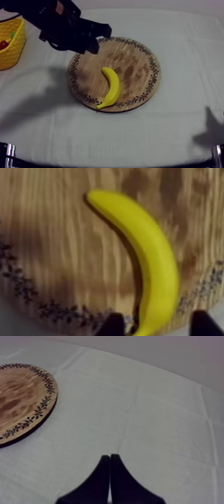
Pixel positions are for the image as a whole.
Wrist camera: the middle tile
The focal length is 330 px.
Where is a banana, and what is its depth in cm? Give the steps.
Pixel: (141, 257)
Endpoints: (120, 193), (159, 329)
Size in pixels = √((159 − 120)² + (329 − 193)²) = 141 px
Real size ≈ 14.6 cm
Distance from the camera = focal length × real size ÷ size in pixels = 330 × 14.6 ÷ 141 = 34.2 cm
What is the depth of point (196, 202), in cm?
37.0
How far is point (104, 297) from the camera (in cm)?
34.1
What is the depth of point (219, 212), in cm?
37.5
